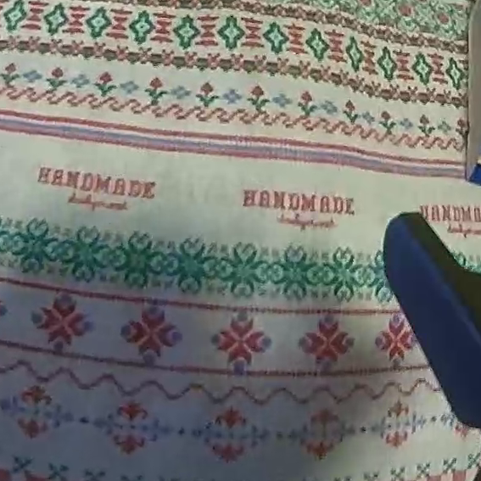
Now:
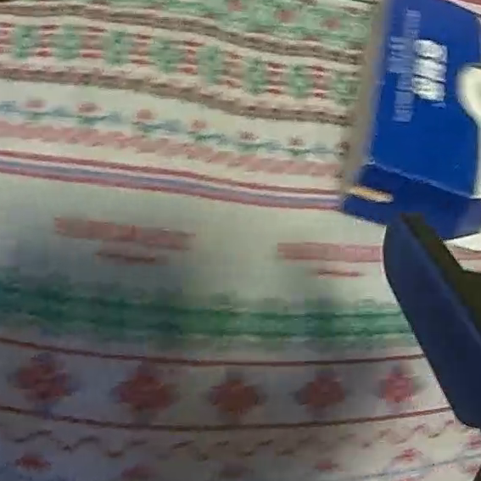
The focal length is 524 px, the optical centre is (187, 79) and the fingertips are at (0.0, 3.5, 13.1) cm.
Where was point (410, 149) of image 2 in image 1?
out of view
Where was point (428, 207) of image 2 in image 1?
out of view
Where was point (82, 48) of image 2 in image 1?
[243, 38]
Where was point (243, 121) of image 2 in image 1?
[383, 102]
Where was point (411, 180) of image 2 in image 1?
out of view
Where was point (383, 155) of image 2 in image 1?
out of view
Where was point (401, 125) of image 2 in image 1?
out of view
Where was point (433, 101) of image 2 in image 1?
out of view
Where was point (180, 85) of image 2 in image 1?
[330, 70]
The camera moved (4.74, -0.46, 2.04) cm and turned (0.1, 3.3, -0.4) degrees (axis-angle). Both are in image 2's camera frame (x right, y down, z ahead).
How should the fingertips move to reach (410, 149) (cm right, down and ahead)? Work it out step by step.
Same point in image 1: out of view, so can't triangulate
Depth ≈ 16.4 cm
Right of the camera ≈ 7.5 cm
Down from the camera ≈ 2.3 cm
From the fingertips = (right, down, depth) - fingertips = (7.5, 2.3, 16.4) - (0.0, 3.5, 13.1) = (7.5, -1.2, 3.3) cm
Is that point where the fingertips would close? no
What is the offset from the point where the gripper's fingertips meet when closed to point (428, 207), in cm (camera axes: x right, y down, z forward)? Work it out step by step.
Same point in image 1: out of view, so can't triangulate
Depth ≈ 16.3 cm
Right of the camera ≈ 8.3 cm
Down from the camera ≈ 4.4 cm
From the fingertips = (right, down, depth) - fingertips = (8.3, 4.4, 16.3) - (0.0, 3.5, 13.1) = (8.3, 0.9, 3.2) cm
Is that point where the fingertips would close? no
